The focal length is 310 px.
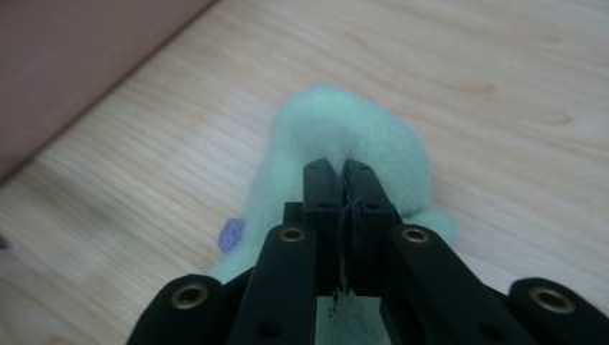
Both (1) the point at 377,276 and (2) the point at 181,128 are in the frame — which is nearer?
(1) the point at 377,276

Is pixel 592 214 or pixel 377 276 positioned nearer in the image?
pixel 377 276

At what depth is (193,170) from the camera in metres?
0.163

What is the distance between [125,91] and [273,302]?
0.189 m

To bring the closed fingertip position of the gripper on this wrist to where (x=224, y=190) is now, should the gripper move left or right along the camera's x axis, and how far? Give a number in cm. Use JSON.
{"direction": "left", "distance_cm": 4.9}

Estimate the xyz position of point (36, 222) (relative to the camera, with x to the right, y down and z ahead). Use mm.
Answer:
(-131, 25, 152)

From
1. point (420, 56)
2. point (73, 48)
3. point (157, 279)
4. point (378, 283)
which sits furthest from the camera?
point (420, 56)

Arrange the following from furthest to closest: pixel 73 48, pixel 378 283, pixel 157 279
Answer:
pixel 73 48 > pixel 157 279 > pixel 378 283

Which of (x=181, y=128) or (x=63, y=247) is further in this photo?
(x=181, y=128)

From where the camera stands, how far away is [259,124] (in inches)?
6.94

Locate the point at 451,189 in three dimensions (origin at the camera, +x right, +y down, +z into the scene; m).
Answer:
(0.073, 0.008, 0.154)

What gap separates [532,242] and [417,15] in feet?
0.536

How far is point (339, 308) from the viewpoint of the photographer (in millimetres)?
78

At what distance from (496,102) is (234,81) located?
6.10 inches

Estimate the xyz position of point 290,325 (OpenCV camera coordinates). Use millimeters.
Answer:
(-2, 23, 47)

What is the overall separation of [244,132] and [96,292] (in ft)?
0.334

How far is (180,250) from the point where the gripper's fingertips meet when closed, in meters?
0.079

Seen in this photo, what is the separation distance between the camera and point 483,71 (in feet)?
0.625

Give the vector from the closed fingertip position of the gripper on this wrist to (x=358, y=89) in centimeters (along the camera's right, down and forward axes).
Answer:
(2.4, -5.6, 7.4)

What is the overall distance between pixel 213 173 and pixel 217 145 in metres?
0.017

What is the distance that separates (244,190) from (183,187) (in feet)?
0.105

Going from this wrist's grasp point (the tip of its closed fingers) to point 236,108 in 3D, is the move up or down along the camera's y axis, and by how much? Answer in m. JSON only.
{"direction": "up", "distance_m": 0.044}

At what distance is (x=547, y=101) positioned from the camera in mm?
178

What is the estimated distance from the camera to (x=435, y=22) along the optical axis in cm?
21.3

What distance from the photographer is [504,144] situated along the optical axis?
165 millimetres

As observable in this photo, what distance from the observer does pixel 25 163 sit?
0.548 ft

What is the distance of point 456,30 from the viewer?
0.209 m
